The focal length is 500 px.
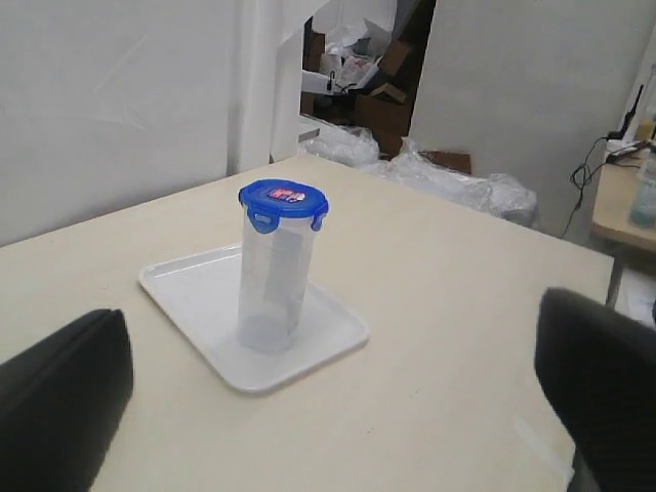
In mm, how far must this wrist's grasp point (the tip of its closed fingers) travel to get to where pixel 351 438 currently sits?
386

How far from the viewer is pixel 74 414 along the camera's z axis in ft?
0.318

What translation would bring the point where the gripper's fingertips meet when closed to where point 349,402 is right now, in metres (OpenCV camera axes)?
(0.021, 0.149, 0.389)

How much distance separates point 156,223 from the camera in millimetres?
791

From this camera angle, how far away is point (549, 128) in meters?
2.349

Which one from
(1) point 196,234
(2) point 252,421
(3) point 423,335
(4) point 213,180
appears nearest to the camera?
(2) point 252,421

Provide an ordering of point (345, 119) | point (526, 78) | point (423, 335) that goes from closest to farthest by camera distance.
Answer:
point (423, 335), point (526, 78), point (345, 119)

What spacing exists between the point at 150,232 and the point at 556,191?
6.915 ft

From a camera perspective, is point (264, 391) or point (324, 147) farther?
point (324, 147)

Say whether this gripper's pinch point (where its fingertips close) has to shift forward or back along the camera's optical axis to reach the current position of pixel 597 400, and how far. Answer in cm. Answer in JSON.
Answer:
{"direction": "back", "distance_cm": 2.3}

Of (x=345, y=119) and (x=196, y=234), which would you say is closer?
(x=196, y=234)

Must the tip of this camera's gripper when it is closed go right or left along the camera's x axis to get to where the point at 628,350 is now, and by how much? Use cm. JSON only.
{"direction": "right", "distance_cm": 5.0}

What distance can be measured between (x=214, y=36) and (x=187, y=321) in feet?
1.784

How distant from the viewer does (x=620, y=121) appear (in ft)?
7.091

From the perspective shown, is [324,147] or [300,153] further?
[324,147]

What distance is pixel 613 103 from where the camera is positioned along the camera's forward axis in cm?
215.9

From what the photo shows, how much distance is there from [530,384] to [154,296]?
1.463ft

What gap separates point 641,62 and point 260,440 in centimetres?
225.0

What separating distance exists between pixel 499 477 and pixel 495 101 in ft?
7.496

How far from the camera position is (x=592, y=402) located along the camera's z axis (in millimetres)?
98

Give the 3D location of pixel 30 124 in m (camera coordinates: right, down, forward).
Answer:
(-0.387, -0.128, 0.666)

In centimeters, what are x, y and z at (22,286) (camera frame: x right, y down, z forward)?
(-36.0, 7.6, 60.4)

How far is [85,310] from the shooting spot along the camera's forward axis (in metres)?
0.578

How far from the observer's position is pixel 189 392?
1.602 ft

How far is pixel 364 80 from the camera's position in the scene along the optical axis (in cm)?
307.5

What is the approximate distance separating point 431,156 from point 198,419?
2362mm

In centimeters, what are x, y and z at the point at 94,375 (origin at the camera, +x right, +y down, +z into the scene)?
(-4.7, 3.1, 10.4)
